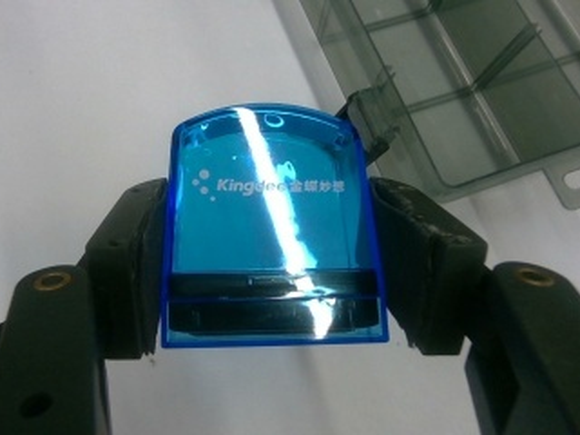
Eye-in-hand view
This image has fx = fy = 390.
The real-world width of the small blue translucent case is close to 1.8 inches.
